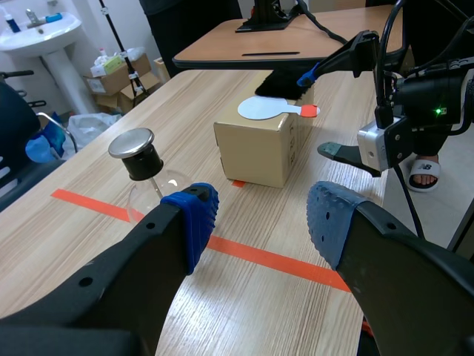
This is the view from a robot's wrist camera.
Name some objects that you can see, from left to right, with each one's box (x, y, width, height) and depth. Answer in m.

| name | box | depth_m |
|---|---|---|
| white pedestal sink | [0, 13, 96, 101] | 1.849 |
| black office chair | [0, 82, 77, 129] | 1.000 |
| white plastic bag | [61, 113, 60, 46] | 2.016 |
| brown cardboard box | [84, 54, 67, 41] | 2.044 |
| brown cardboard box | [94, 72, 66, 42] | 2.165 |
| black tripod | [99, 0, 51, 108] | 2.051 |
| silver black bottle stopper | [108, 128, 56, 68] | 0.295 |
| white plastic bag | [114, 47, 31, 15] | 2.064 |
| clear glass cup | [127, 169, 66, 56] | 0.334 |
| brown cardboard box | [214, 71, 100, 117] | 0.396 |
| white paddle | [238, 96, 82, 24] | 0.409 |

